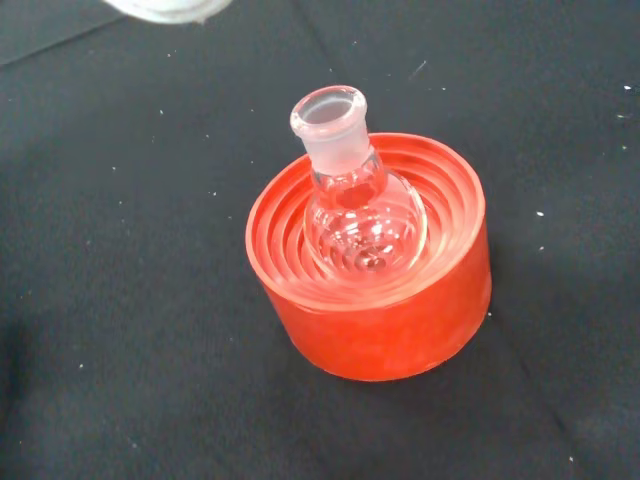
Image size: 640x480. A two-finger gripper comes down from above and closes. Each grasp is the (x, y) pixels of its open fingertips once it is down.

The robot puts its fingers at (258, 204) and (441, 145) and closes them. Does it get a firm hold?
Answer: Yes

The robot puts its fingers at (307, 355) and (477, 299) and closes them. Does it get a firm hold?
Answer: No

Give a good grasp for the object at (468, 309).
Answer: [[261, 178], [428, 130]]

